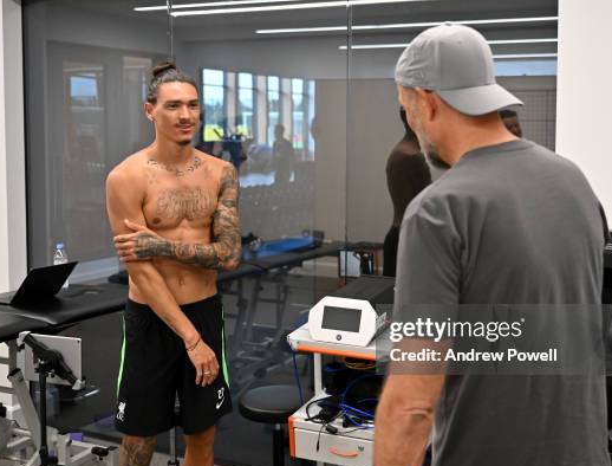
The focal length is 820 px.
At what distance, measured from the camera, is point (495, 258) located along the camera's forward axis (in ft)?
4.13

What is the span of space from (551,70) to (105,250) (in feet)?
7.59

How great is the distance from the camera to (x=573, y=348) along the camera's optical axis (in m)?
1.35

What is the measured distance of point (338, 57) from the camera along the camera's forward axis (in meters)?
3.50

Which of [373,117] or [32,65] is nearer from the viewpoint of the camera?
[373,117]

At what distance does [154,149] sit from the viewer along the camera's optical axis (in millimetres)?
2840

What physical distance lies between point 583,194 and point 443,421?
1.45 feet

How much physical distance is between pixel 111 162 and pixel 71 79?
48 centimetres

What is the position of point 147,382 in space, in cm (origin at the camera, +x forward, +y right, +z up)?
(274, -53, -50)

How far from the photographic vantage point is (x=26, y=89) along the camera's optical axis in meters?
4.33

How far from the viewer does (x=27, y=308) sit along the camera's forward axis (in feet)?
10.3

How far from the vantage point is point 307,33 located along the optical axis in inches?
141

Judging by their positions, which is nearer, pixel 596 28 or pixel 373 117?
pixel 596 28

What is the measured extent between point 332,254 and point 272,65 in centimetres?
88

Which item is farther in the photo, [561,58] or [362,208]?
[362,208]

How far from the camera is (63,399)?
4149 millimetres

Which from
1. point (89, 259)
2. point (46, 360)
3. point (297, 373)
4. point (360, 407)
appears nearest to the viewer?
point (46, 360)

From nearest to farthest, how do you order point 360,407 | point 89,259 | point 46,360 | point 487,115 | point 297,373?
point 487,115, point 46,360, point 360,407, point 297,373, point 89,259

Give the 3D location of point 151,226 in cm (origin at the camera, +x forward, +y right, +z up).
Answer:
(277, -52, 2)

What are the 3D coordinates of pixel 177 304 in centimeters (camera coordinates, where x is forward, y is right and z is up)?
(275, -43, -24)

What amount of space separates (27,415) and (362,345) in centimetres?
147

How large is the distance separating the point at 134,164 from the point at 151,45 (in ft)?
4.42

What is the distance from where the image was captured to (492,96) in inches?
52.3
